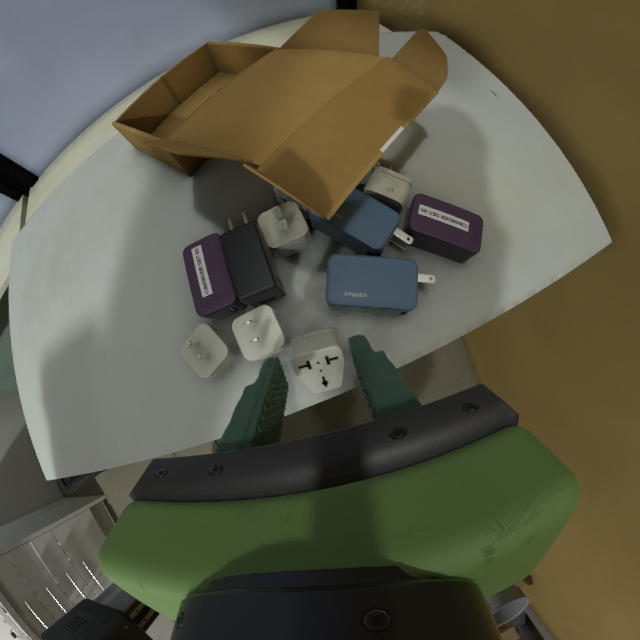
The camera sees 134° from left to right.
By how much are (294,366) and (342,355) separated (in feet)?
0.11

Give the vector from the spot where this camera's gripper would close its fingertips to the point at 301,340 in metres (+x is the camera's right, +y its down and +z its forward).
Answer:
(-0.011, -0.015, 0.006)

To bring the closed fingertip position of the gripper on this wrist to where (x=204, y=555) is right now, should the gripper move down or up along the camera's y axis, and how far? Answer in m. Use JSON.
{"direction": "down", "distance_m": 0.017}

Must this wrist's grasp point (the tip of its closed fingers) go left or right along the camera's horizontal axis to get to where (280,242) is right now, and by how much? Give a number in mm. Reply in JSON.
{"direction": "left", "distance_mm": 28}

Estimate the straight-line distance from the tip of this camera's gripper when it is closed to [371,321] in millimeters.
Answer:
60

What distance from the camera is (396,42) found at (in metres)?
0.25

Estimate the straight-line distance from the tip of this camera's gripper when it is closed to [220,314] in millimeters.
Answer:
87

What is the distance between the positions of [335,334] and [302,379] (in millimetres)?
38

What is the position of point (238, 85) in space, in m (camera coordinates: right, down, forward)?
(-0.075, -0.216, 0.179)

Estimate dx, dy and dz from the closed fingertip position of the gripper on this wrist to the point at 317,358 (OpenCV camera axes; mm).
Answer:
(0, -4, -7)

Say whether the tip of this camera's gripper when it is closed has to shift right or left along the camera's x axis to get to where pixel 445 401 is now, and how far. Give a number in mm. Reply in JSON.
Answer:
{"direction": "right", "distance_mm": 37}

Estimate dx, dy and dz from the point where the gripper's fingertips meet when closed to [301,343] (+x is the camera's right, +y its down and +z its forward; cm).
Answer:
(-1.1, -1.3, 0.3)

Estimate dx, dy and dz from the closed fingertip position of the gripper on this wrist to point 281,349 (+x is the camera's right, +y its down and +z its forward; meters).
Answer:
(-0.028, -0.007, 0.024)

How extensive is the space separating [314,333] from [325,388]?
0.131 feet

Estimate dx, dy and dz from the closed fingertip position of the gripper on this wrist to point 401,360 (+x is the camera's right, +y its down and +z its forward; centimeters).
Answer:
(6.7, 0.3, 2.7)

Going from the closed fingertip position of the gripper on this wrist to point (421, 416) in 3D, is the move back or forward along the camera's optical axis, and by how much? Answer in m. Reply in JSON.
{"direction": "back", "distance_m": 0.117}

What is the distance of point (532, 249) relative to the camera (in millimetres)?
211

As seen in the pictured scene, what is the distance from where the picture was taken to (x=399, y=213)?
0.20 metres

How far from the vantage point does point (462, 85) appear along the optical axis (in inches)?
9.35

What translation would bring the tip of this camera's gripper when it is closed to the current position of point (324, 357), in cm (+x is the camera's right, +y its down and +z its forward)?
(0.5, -0.5, -0.6)
